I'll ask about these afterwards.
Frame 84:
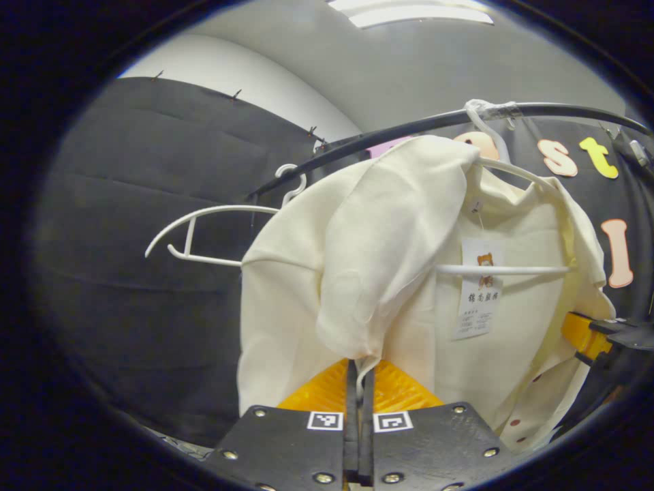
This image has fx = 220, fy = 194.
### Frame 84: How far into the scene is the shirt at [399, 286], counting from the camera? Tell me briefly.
The shirt at [399, 286] sits 0.108 m from the camera.

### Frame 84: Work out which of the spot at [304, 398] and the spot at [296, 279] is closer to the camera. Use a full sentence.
In the comparison between the spot at [304, 398] and the spot at [296, 279], the closer to the camera is the spot at [304, 398].

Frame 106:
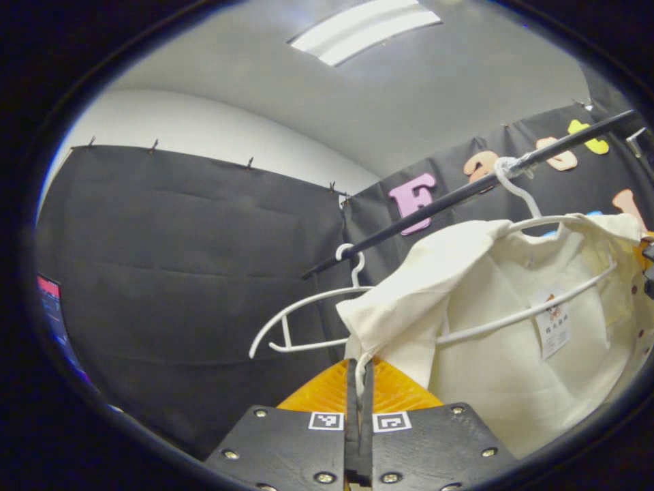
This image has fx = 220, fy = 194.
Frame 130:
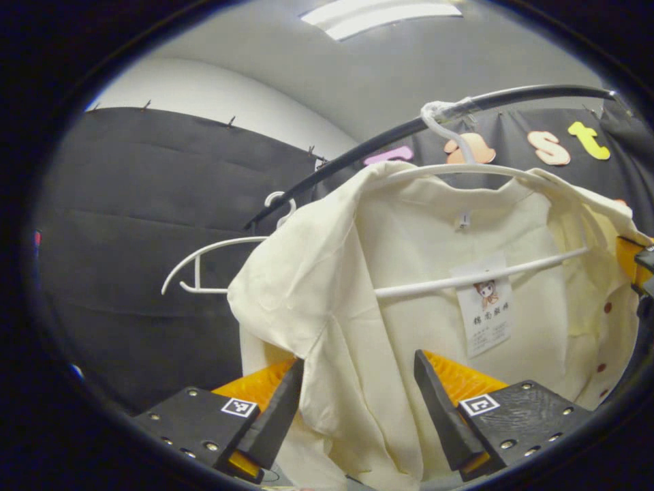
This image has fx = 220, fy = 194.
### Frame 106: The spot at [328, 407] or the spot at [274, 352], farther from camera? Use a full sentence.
Comparing the spot at [328, 407] with the spot at [274, 352], the object at greater depth is the spot at [274, 352].

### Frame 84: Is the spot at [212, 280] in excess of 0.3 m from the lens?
Yes

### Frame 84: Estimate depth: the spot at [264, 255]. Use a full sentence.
Looking through the camera, the spot at [264, 255] is about 0.138 m away.

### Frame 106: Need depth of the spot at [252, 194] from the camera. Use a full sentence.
The spot at [252, 194] has a depth from the camera of 1.087 m.

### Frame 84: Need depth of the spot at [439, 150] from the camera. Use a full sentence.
In camera coordinates, the spot at [439, 150] has a depth of 0.132 m.

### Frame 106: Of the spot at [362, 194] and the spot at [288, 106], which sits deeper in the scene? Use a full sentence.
Of the two, the spot at [362, 194] and the spot at [288, 106], the farther is the spot at [288, 106].

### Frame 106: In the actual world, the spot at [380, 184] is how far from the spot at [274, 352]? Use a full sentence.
A straight line from the spot at [380, 184] to the spot at [274, 352] would be 1.194 m long.

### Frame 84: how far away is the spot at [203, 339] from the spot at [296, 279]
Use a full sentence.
The 3D distance between the spot at [296, 279] and the spot at [203, 339] comes to 0.787 m.

